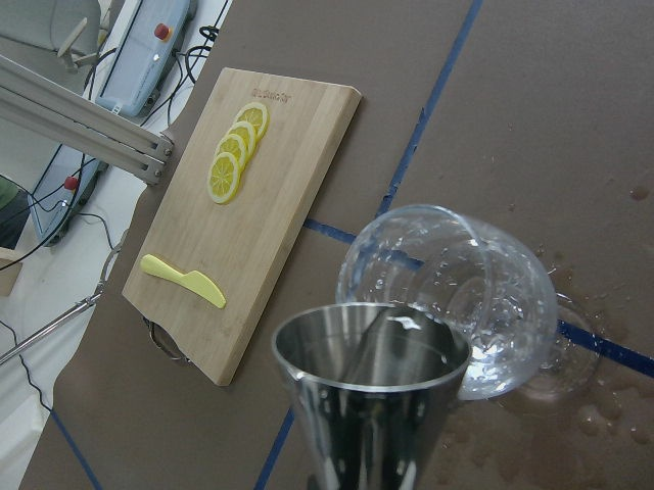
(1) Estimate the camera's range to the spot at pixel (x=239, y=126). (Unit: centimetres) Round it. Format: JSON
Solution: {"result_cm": 55}
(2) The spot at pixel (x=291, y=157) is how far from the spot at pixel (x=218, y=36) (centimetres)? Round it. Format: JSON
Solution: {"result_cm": 31}
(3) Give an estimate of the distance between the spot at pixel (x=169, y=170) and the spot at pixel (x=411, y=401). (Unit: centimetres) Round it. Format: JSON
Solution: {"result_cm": 57}
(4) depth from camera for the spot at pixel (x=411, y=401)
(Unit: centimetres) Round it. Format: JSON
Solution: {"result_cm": 16}
